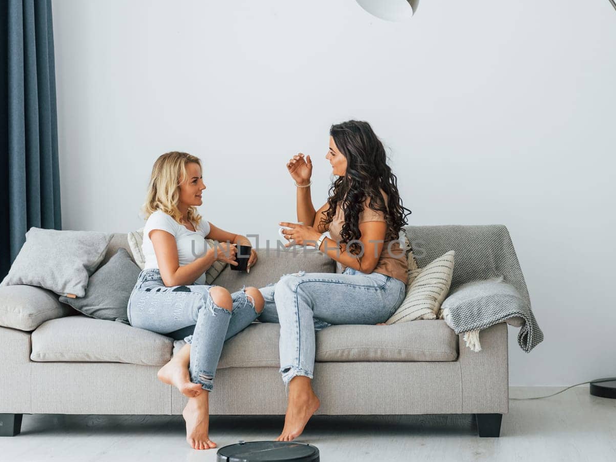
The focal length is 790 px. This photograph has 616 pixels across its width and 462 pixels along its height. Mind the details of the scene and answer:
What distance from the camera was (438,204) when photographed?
3.75m

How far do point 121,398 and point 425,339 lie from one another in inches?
41.5

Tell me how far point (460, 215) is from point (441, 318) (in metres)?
1.12

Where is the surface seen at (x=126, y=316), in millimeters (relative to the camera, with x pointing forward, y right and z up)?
(2960, -683, -322)

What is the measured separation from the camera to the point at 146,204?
2.97 metres

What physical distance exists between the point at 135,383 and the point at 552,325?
201 centimetres

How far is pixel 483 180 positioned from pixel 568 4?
0.89m

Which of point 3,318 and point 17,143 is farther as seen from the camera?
point 17,143

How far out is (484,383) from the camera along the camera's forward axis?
102 inches

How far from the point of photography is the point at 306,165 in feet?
10.3

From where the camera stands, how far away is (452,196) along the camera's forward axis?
3.74 metres

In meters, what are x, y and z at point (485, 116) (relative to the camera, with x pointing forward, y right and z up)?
(3.71, 0.83, 0.54)

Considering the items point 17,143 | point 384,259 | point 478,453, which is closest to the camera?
point 478,453

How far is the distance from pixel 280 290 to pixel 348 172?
1.70ft

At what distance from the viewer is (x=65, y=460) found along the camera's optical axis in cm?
238

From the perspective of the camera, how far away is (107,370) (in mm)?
2691

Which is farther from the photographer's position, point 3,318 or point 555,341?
point 555,341

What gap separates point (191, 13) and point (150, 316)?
1.78 m

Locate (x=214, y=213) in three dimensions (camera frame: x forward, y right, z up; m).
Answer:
(3.87, -0.46, 0.09)

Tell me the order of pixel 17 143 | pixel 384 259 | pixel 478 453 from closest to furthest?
pixel 478 453 → pixel 384 259 → pixel 17 143

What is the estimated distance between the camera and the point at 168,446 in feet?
8.38

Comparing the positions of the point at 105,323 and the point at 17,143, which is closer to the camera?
the point at 105,323

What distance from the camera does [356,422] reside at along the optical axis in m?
2.92
